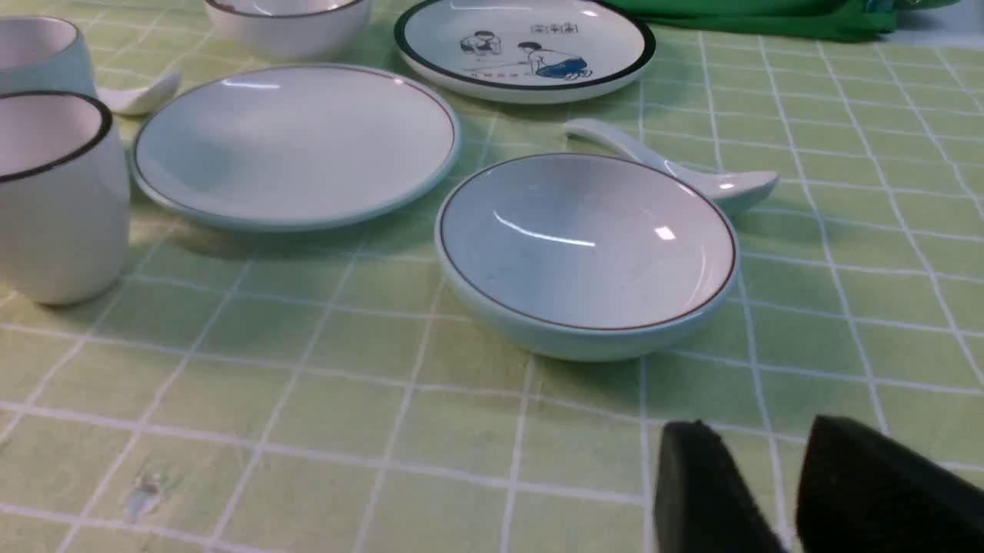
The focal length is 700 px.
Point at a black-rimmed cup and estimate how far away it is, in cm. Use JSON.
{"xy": [53, 191], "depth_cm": 26.4}
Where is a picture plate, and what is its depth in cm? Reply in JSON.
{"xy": [523, 45], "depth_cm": 53.7}
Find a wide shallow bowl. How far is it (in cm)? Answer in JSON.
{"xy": [585, 246], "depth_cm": 35.5}
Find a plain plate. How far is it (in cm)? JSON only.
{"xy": [297, 147], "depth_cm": 41.5}
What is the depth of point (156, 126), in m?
0.399
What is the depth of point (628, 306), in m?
0.323
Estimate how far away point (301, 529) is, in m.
0.238
